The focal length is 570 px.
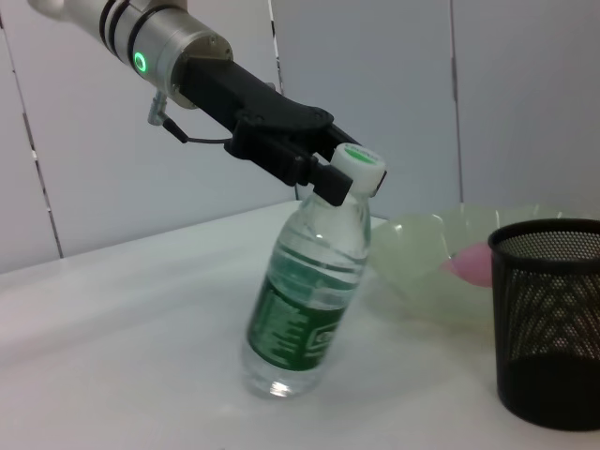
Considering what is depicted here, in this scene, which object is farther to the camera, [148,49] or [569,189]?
[569,189]

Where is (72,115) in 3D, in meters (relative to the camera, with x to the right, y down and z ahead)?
(-0.332, -0.157, 0.813)

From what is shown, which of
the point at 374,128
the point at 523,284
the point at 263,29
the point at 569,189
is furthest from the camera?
the point at 263,29

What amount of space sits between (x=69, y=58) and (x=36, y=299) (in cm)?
34.3

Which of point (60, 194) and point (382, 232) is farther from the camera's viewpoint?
point (60, 194)

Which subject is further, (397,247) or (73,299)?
(73,299)

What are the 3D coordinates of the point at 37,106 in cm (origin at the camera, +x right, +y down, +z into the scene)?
(-37.0, -16.5, 78.9)

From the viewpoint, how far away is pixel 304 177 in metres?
0.335

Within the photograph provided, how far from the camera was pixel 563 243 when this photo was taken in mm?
368

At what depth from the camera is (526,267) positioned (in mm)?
312

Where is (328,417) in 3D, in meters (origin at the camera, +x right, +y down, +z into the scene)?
(0.014, 0.124, 0.370)

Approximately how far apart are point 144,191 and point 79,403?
19.80 inches

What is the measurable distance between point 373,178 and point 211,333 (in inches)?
9.95

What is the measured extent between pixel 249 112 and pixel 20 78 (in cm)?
56.9

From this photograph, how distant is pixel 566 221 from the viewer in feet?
1.209

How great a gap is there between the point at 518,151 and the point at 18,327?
1.797ft

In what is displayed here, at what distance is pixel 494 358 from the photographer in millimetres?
415

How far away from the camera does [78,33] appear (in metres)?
0.795

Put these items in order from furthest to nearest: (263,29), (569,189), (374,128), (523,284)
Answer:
(263,29) → (374,128) → (569,189) → (523,284)

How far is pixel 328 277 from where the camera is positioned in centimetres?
35.1

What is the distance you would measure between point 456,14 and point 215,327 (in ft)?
1.358

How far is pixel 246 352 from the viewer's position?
40.2cm

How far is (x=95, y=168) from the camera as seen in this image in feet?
2.768
